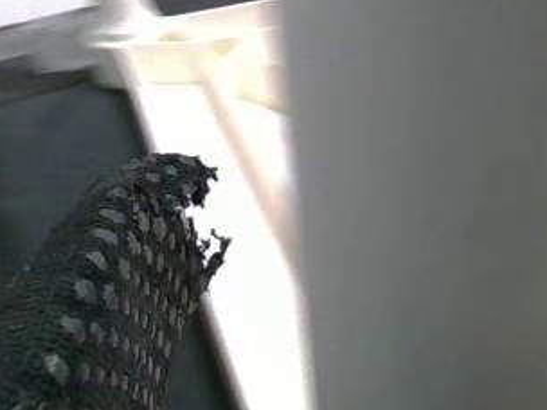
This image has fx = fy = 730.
Prompt: From where this photo was taken, how far away is the spot at <65, 356>? Roughly is fine.
Response: 6 cm.

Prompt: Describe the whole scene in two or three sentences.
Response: A black, dotted, mesh-like covering with a ragged tip reaches in from the lower left over a dark area. Beside it runs a very bright white strip, and a plain grey surface fills the right side. Much of the background is blurry and partly overexposed.

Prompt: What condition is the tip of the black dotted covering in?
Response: Torn and frayed

Prompt: If I'm looking through this camera, how far away is the point at <538, 110>? Roughly is fine.
Response: 5 cm.

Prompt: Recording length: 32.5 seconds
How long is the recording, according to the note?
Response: 32.5 seconds

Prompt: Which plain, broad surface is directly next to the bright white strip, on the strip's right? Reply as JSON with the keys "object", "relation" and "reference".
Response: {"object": "plain grey surface", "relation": "to the right of", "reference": "bright white strip"}

